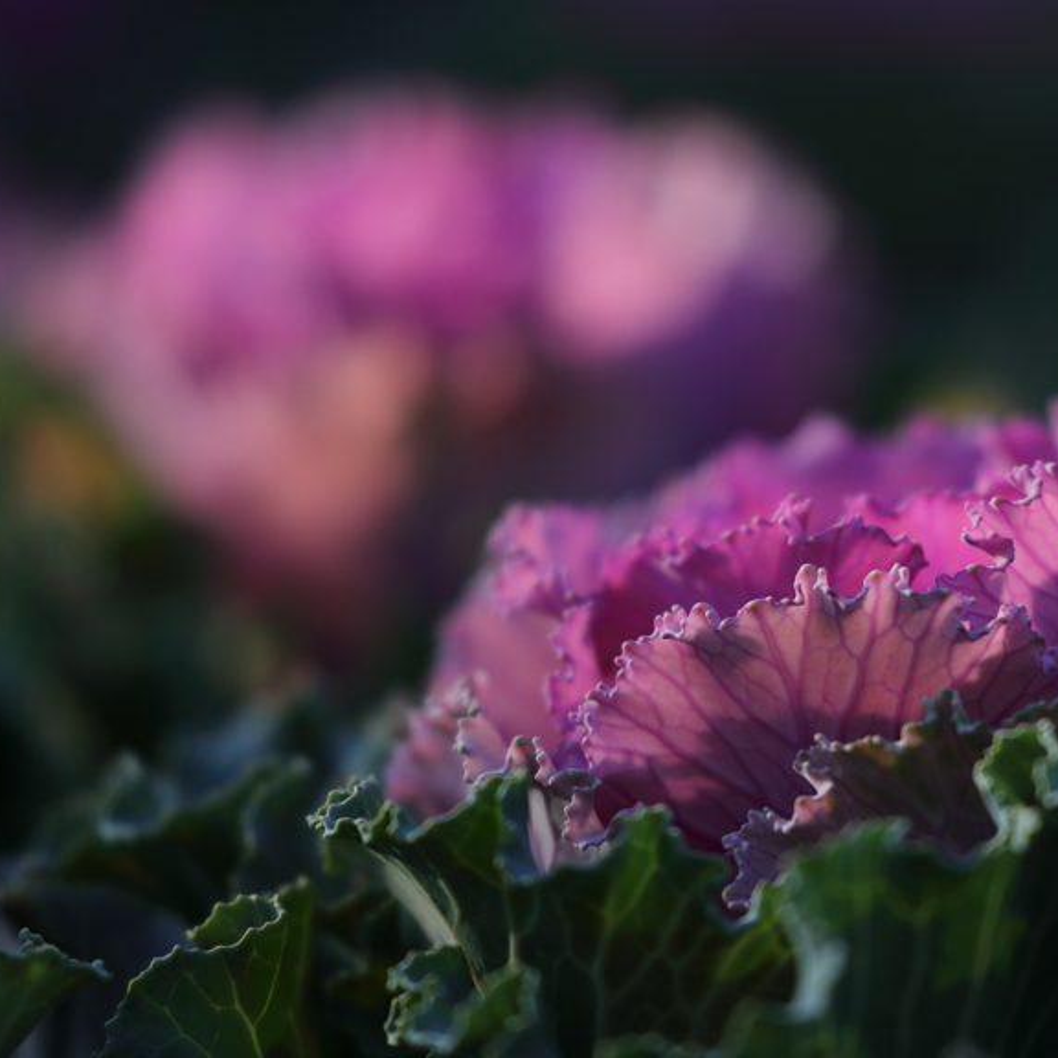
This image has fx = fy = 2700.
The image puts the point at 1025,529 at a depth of 36 cm.
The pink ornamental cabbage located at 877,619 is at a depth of 35 cm.
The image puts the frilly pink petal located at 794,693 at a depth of 36 cm.
